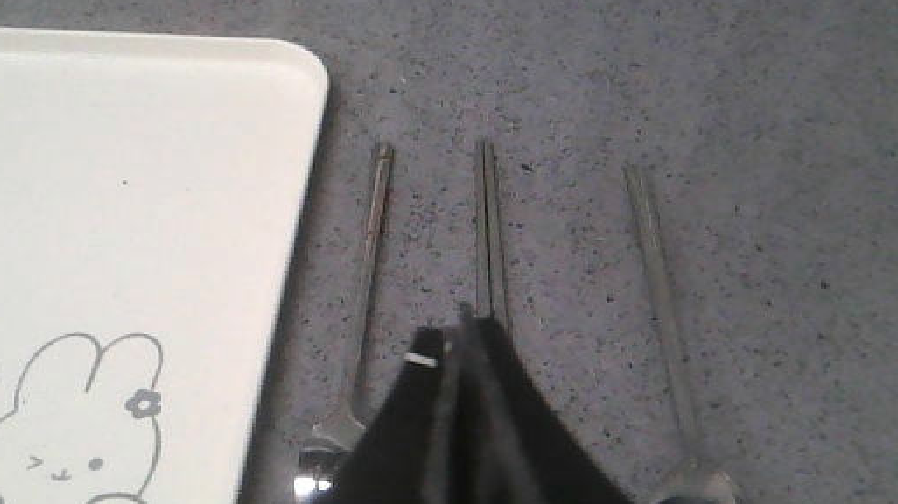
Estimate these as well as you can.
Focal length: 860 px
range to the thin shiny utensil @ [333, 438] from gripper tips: 189 mm
